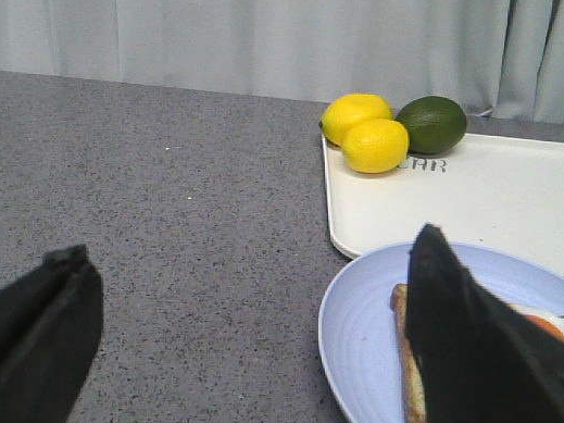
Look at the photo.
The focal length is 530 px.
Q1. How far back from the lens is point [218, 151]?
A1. 599 millimeters

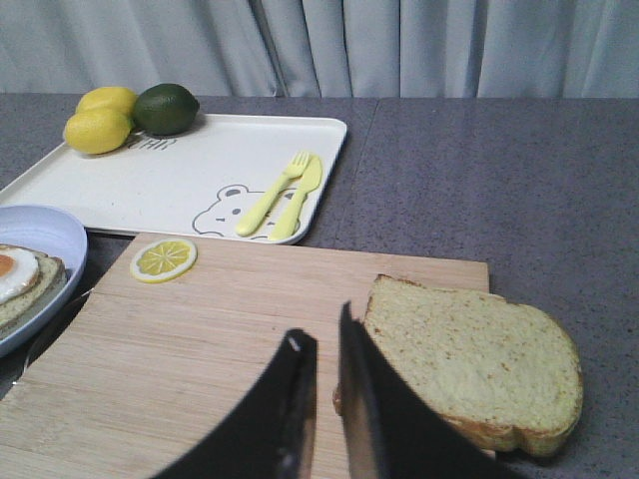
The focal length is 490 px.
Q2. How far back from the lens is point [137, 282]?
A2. 429 millimeters

